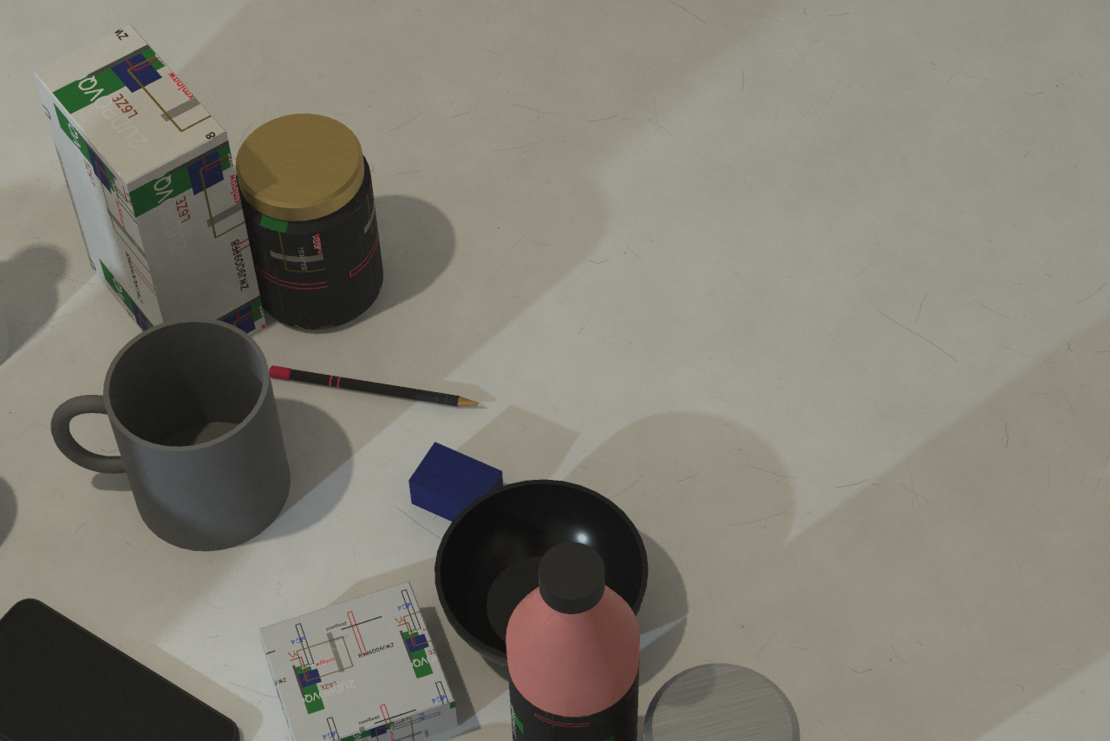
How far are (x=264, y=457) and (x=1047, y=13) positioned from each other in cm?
63.2

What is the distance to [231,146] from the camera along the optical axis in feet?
4.553

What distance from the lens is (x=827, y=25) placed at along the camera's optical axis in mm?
1444

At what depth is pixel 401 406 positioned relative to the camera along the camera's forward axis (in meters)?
1.263

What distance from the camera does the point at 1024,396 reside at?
4.133 ft

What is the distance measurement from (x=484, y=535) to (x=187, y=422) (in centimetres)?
19.5

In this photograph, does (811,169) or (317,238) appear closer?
(317,238)

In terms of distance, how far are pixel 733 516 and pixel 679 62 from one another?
14.03 inches

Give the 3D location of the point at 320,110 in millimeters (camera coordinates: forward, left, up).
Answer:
(1405, 153, 170)

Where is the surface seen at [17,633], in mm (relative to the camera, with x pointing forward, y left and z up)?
(1167, 292, -143)

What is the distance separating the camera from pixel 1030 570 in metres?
1.190

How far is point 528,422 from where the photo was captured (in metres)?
1.254

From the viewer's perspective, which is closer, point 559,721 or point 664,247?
point 559,721

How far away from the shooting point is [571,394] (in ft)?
4.154

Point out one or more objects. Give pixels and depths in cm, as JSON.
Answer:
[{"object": "mug", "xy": [189, 407], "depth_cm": 123.7}, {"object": "box", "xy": [360, 671], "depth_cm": 112.5}]

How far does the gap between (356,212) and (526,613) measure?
0.326m

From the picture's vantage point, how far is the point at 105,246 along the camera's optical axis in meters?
1.263

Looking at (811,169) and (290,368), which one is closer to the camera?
(290,368)
